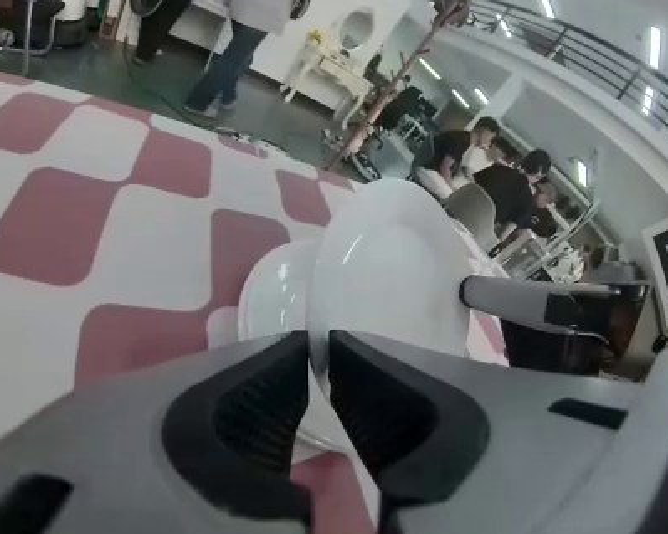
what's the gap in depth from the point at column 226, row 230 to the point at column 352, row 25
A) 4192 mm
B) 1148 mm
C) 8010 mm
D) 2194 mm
D
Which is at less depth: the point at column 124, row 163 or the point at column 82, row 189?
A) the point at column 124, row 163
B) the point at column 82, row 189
B
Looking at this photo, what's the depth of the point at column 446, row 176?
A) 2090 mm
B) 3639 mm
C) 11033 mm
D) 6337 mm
A
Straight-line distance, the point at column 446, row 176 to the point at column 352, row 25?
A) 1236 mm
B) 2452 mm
B
